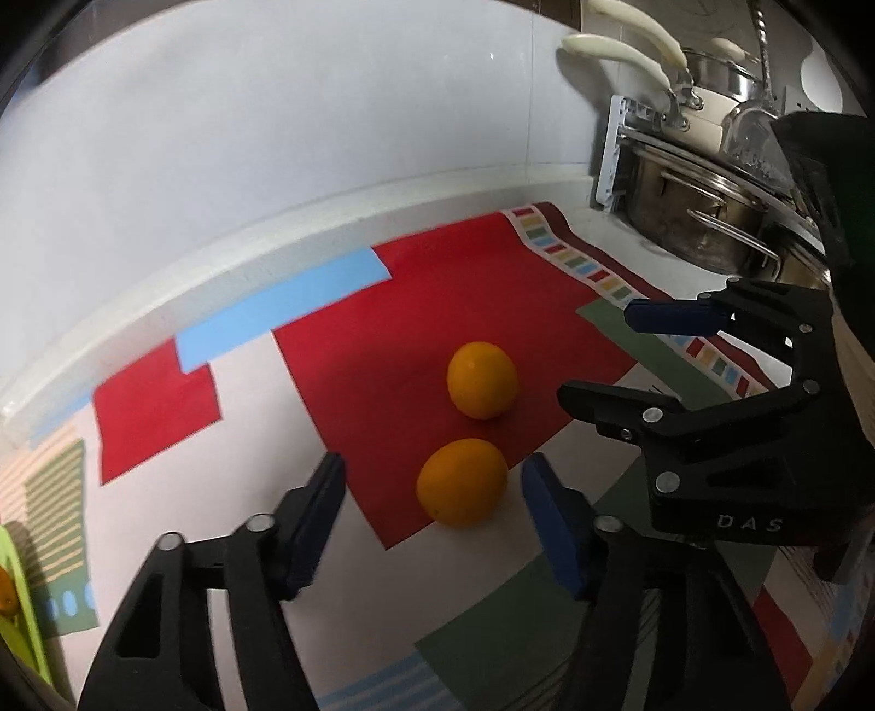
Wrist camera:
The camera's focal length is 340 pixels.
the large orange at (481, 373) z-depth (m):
0.144
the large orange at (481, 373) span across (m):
0.031
